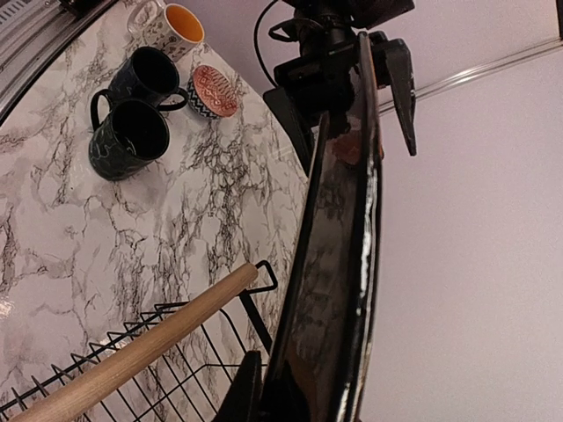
**the camera and the spot at pixel <422, 163> more than 200 centimetres apart? Reply YES or NO.**
NO.

**Of the two, the spot at pixel <385, 149> and the spot at pixel <513, 184>, which one is farther back?**
spot at pixel <385, 149>

**Please tell me the depth of the spot at pixel <227, 40> as seen from the camera. Use cm. Digits only.**
71.2

**Looking at this photo, is the spot at pixel <237, 174> farther from the camera than the spot at pixel <187, 182>? Reply YES or NO.**
YES.

**what depth is the spot at pixel <337, 71> at
Use cm. Digits only.**
21.8

